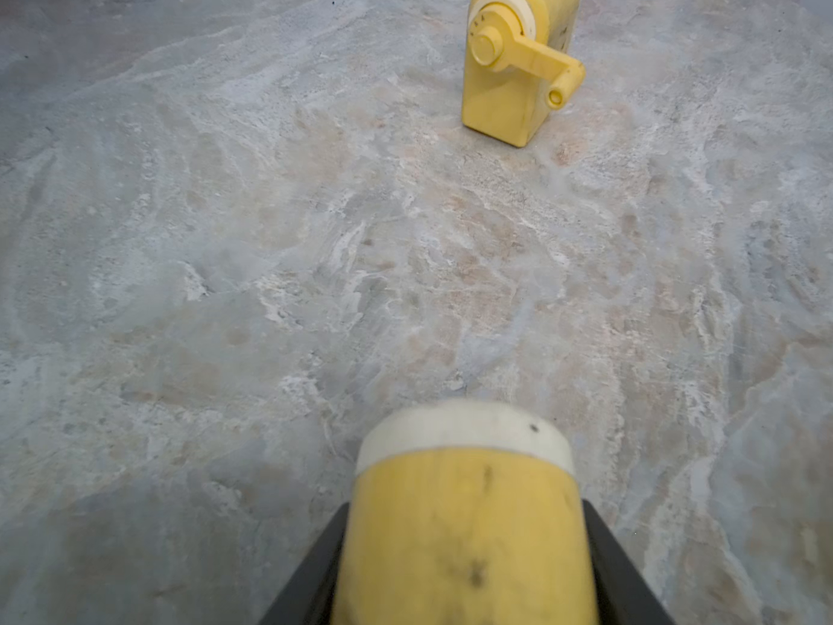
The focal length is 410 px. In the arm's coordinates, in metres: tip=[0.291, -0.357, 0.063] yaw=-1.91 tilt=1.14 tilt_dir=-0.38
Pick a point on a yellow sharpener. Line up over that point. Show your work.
Yellow sharpener: pixel (461, 558)
Spot straight below the gripper: (464, 515)
Offset right in the picture: about -0.003 m
Offset up in the picture: about -0.012 m
Picture right, in the arm's axes = (cos(yaw), sin(yaw)) = (cos(-1.91), sin(-1.91)) = (-0.333, -0.943)
Picture up, in the arm's axes = (-sin(yaw), cos(yaw)) = (0.943, -0.333)
Move = offset right * picture right + offset up * picture up = -0.003 * (-0.333, -0.943) + (-0.012) * (0.943, -0.333) = (-0.010, 0.007) m
Goal = tip + move = (0.291, -0.357) + (-0.010, 0.007) = (0.281, -0.350) m
Distance to move = sqrt((-0.010)^2 + 0.007^2) = 0.012 m
Lined up already (within 0.02 m)? 0.012 < 0.02, so yes
